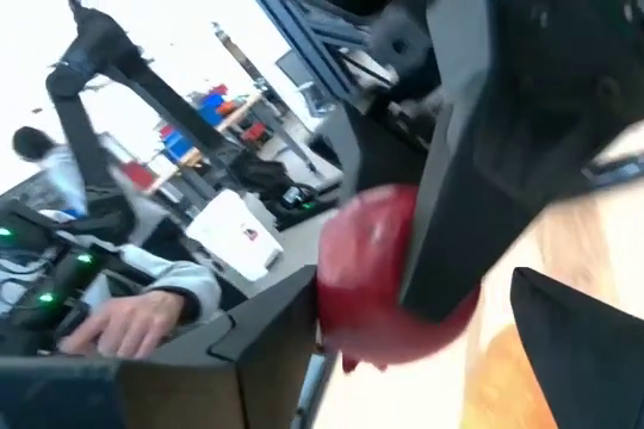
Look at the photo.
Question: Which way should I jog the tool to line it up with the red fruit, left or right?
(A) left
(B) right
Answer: (A)

